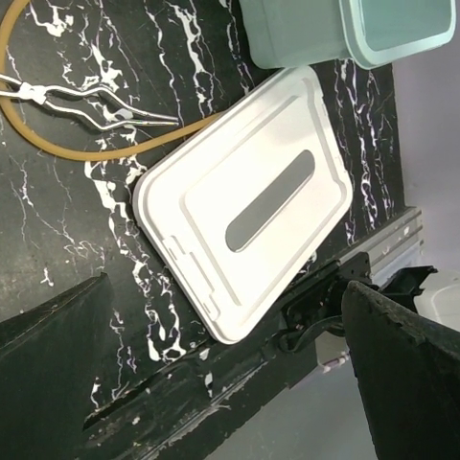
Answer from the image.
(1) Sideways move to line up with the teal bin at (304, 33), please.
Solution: That's 7 centimeters to the right.
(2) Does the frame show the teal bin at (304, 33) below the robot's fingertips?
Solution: No.
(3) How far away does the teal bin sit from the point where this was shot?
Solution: Roughly 38 centimeters from the viewpoint.
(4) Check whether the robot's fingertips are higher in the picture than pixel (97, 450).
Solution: Yes.
